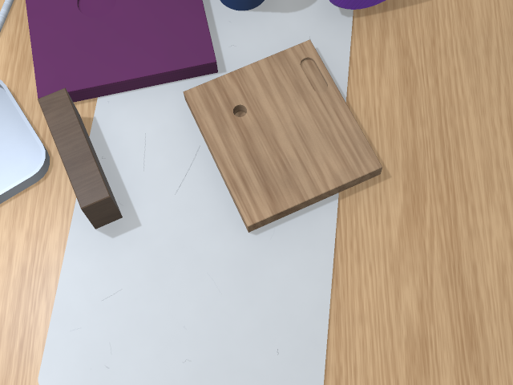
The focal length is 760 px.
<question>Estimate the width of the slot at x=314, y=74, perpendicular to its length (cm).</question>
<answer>~1.4cm</answer>
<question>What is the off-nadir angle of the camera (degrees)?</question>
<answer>~22 degrees</answer>
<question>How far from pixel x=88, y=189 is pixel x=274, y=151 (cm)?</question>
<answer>~16.3cm</answer>
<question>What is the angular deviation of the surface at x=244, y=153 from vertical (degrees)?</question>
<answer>~90 degrees</answer>
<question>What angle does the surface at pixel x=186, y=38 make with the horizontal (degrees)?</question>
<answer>~0 degrees</answer>
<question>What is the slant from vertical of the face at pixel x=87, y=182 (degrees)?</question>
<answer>~90 degrees</answer>
